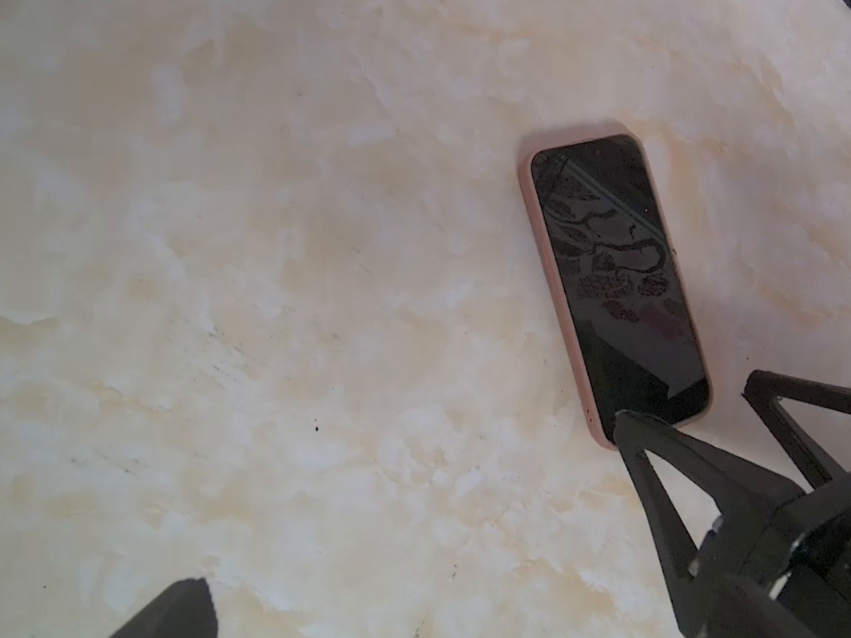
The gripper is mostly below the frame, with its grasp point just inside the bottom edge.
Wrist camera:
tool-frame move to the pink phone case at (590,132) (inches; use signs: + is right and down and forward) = +3.0, -1.4, +9.7
